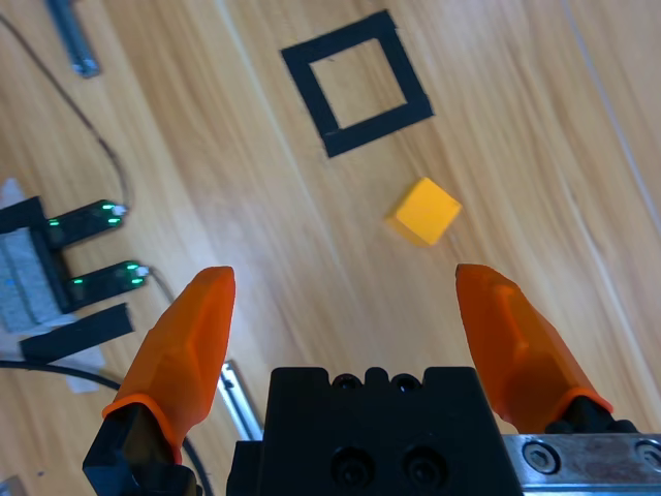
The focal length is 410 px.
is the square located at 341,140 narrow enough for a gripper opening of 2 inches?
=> no
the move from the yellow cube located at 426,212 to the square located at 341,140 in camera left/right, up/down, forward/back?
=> left: 2.5 inches; up: 2.6 inches; forward: 1.3 inches
